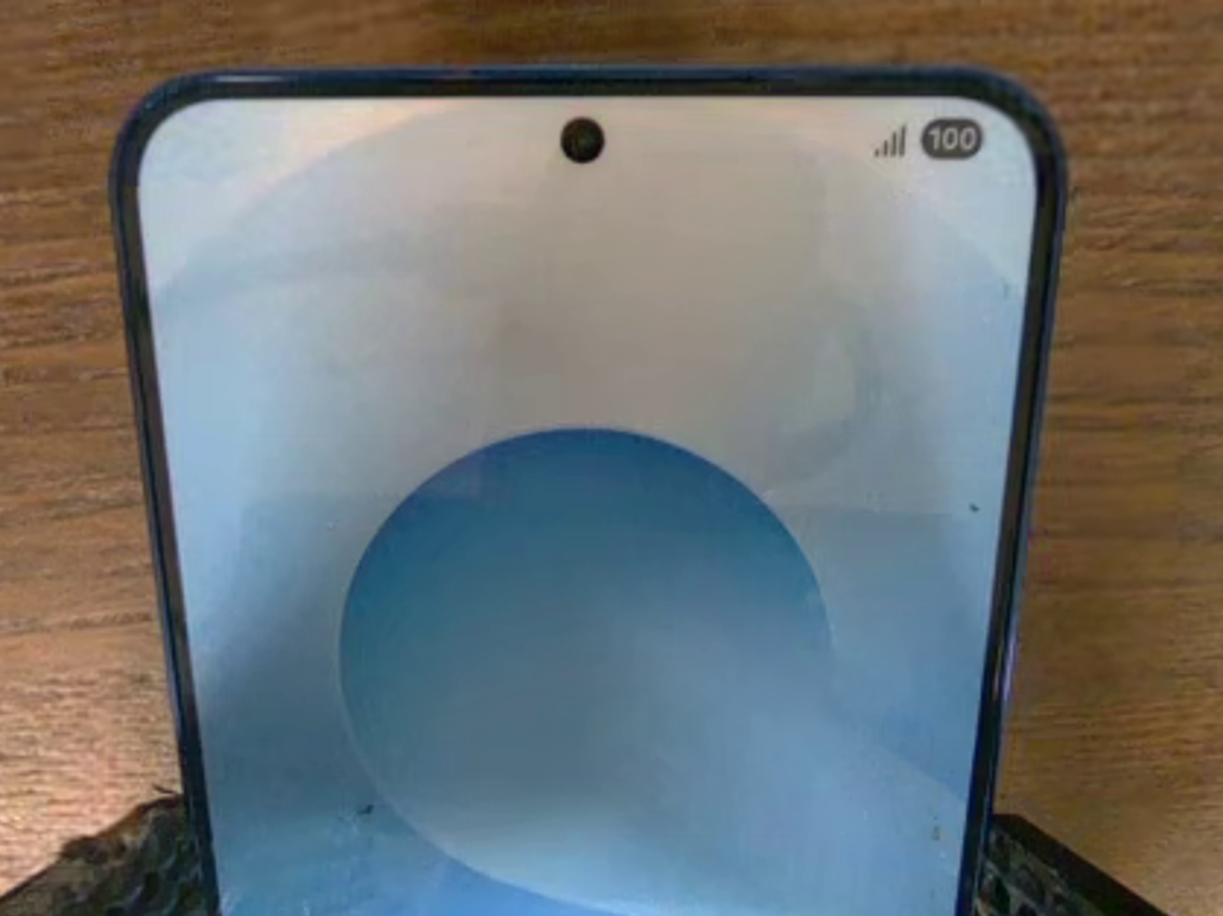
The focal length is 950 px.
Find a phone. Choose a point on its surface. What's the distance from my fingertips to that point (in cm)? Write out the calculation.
Where the fingertips would meet: at (598, 861), depth ≈ 9.5 cm
Phone: at (591, 325), depth ≈ 7.5 cm
Forward = object depth − fingertip depth = 7.5 − 9.5 = -2.0 cm
Right of the fingertips ≈ 0.0 cm
Down from the fingertips ≈ -5.0 cm
Distance = √(forward² + right² + down²) = √((-2.0)² + 0.0² + (-5.0)²) = 5.4 cm
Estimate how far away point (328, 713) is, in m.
0.084
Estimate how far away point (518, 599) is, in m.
0.082
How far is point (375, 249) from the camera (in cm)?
7.4
